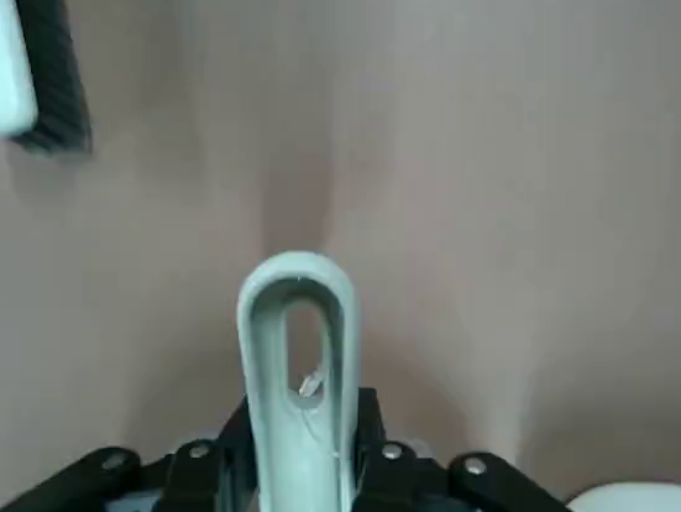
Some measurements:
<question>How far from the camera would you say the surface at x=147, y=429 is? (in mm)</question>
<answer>306 mm</answer>
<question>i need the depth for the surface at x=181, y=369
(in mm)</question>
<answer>299 mm</answer>
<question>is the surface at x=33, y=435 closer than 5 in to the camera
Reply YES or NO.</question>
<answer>NO</answer>
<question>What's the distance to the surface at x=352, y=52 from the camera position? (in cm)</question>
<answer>26.6 cm</answer>
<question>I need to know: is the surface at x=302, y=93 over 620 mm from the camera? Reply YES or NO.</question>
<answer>NO</answer>
